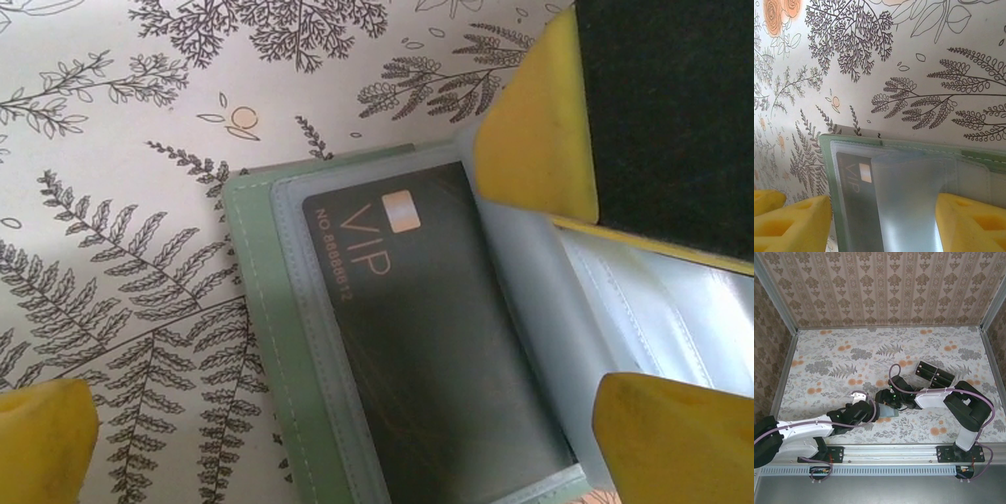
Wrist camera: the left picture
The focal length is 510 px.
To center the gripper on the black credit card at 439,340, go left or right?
right
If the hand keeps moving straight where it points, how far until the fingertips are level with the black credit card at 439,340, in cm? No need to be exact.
3cm
